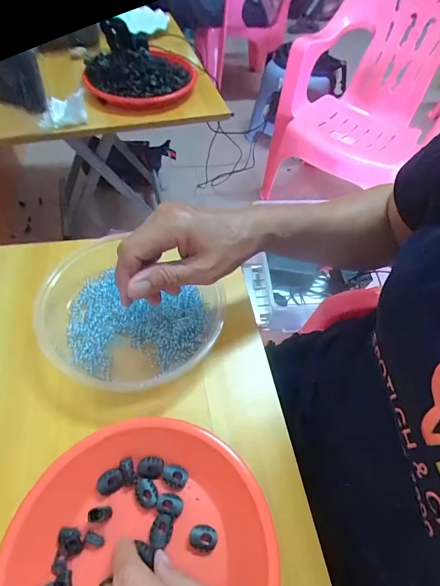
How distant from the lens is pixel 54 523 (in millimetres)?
262

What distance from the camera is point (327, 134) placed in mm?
1042

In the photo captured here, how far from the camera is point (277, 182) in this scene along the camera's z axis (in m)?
1.434

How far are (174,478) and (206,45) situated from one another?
243.5 centimetres

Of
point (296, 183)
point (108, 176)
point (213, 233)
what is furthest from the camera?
point (296, 183)

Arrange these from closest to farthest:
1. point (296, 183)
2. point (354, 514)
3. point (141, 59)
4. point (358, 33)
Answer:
1. point (354, 514)
2. point (141, 59)
3. point (358, 33)
4. point (296, 183)

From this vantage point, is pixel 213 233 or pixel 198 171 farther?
pixel 198 171

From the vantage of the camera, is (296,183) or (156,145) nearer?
(156,145)

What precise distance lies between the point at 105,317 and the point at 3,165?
103.1cm

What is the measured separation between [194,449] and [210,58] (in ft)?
8.534

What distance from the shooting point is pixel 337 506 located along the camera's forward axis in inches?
13.49

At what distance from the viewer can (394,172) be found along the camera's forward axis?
3.177ft

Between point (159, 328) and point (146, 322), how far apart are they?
0.016 metres

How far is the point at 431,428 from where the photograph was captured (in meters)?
0.185

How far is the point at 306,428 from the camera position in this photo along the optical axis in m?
0.386

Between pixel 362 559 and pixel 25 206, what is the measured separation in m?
1.297

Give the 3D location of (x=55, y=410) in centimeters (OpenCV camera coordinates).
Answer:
(-15.6, 11.2, 31.8)

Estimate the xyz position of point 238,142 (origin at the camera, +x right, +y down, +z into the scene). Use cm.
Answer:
(8.0, -64.3, 142.2)

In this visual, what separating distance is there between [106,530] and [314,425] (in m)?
0.233

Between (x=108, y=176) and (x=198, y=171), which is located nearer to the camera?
(x=108, y=176)

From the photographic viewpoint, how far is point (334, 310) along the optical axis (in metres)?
0.480

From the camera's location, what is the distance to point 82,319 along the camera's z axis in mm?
366

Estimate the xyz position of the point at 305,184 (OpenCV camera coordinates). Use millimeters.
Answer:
(395, -503, 1539)
